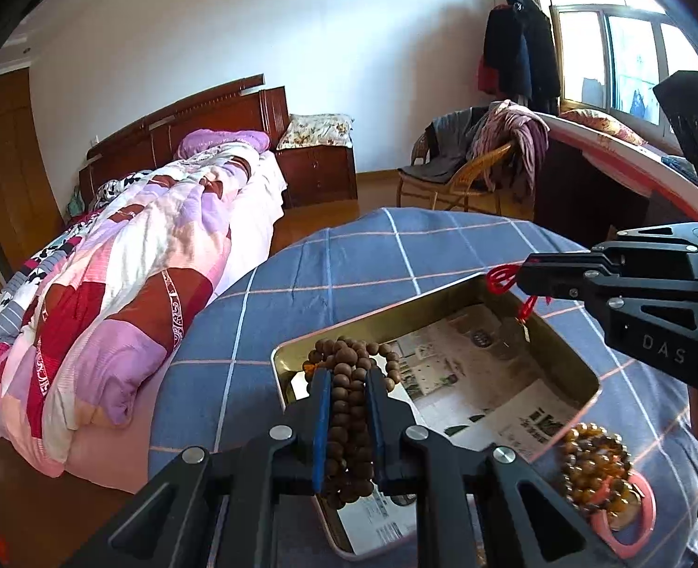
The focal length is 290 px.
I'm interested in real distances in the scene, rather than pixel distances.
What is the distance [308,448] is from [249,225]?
1.052m

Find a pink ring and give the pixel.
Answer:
(647,524)

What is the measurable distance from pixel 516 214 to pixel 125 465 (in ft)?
4.674

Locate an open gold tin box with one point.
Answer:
[592, 388]

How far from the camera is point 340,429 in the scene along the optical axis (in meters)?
0.101

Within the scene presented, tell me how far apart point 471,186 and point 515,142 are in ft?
0.898

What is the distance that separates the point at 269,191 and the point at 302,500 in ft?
4.927

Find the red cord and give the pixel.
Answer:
[501, 278]

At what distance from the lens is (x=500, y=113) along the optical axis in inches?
33.23

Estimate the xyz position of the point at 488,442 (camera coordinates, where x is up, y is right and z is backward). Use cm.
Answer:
(-10.8, 9.8, -16.0)

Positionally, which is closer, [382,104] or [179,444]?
[179,444]

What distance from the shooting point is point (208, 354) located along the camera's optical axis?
240 millimetres

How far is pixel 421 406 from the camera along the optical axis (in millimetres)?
192

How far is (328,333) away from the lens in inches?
8.09

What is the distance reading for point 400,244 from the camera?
1.173 ft

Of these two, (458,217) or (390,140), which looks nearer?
(458,217)

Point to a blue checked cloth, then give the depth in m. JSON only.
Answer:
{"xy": [342, 261], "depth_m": 0.334}

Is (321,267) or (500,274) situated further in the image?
(321,267)

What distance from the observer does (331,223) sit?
180.8 cm

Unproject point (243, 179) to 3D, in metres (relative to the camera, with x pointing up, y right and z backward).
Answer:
(0.476, -0.472, -1.174)

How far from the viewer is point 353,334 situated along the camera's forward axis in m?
0.218
